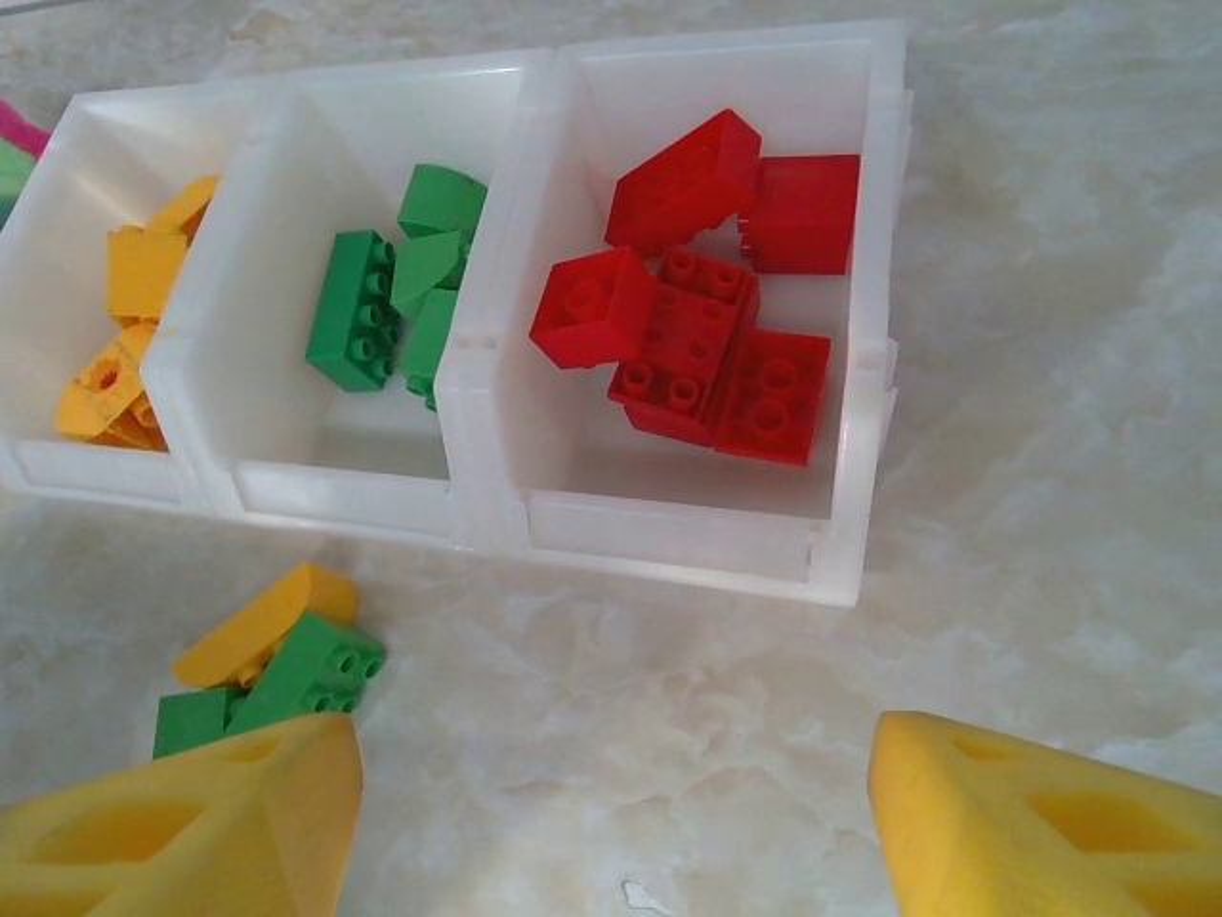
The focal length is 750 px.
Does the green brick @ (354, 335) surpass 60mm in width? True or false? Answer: False
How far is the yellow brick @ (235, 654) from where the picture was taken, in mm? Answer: The yellow brick @ (235, 654) has a depth from the camera of 271mm.
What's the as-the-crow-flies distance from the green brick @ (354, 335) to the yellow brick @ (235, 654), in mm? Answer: The Euclidean distance from the green brick @ (354, 335) to the yellow brick @ (235, 654) measures 132mm.
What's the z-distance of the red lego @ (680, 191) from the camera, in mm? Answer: The distance between the lens and the red lego @ (680, 191) is 277mm.
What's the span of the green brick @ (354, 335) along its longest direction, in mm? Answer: At its longest, the green brick @ (354, 335) measures roughly 69mm.
